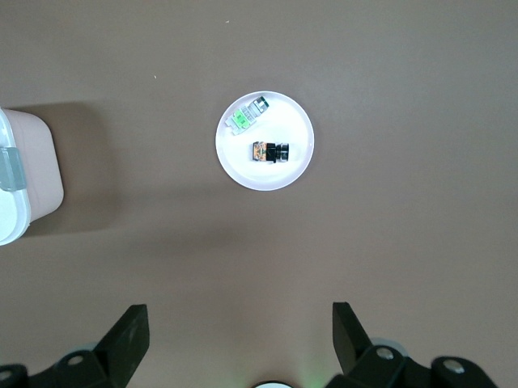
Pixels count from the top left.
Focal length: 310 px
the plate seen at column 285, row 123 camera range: 593 millimeters
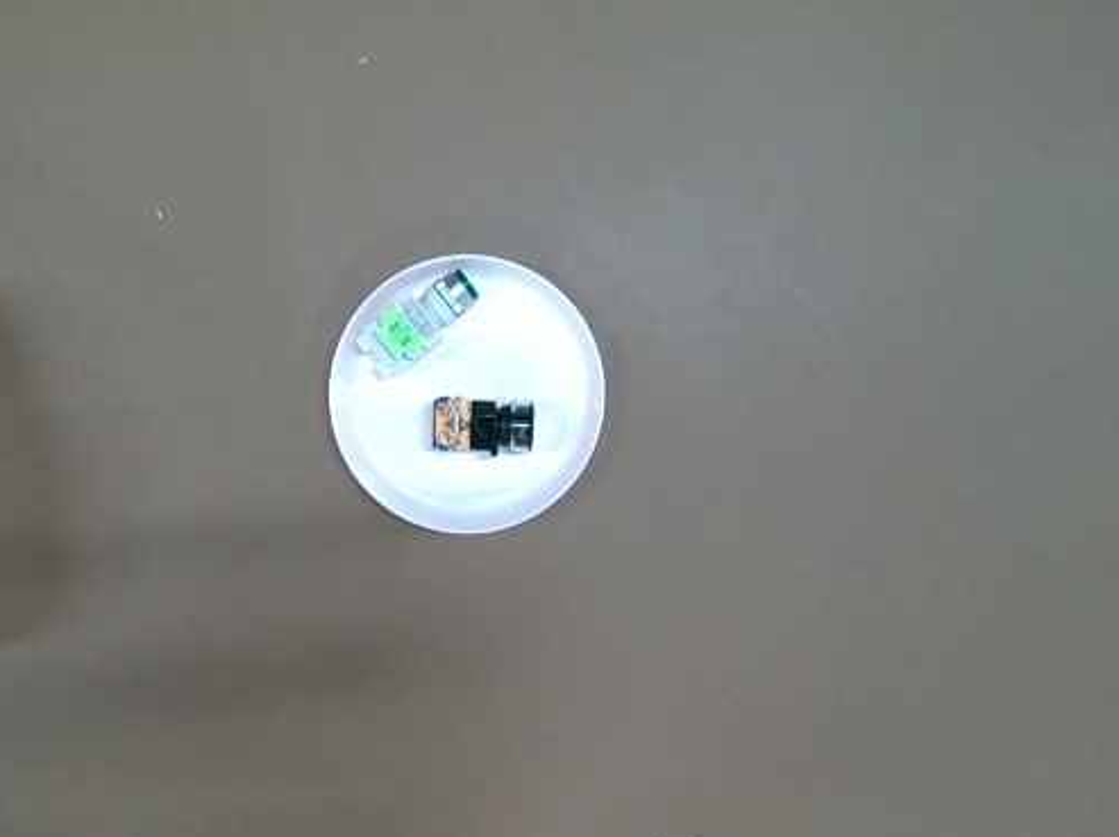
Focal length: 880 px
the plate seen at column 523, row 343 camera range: 593 millimeters
